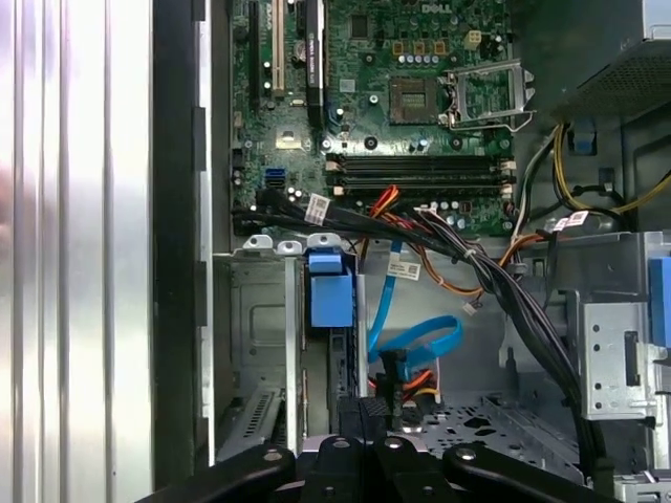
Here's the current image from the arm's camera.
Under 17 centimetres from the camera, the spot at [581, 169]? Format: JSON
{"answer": false}
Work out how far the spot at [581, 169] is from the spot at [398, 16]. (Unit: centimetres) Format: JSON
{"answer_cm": 21.5}
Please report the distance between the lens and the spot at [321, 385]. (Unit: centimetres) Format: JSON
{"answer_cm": 22.0}
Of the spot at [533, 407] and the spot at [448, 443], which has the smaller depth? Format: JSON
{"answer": "spot at [448, 443]"}
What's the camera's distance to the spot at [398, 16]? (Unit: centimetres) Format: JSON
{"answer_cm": 36.6}
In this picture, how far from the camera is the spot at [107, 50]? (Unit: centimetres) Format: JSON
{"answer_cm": 37.5}
